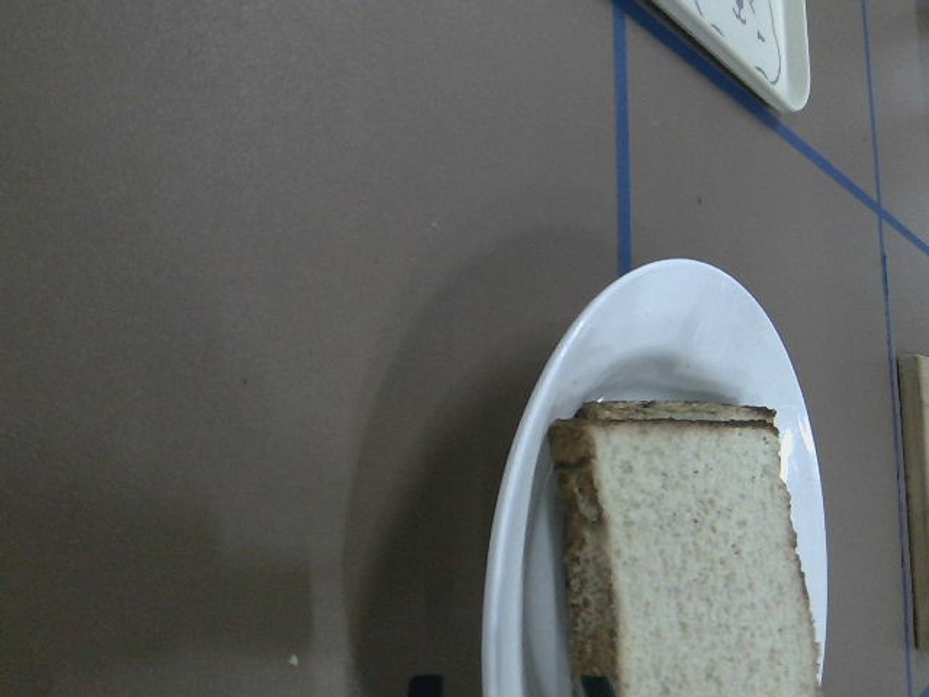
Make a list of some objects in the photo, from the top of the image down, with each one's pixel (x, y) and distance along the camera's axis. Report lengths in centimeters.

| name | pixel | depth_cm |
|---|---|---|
| white plate | [764, 42] | 39.9 |
| white plate | [668, 328] | 24.1 |
| bread slice | [684, 575] | 19.6 |

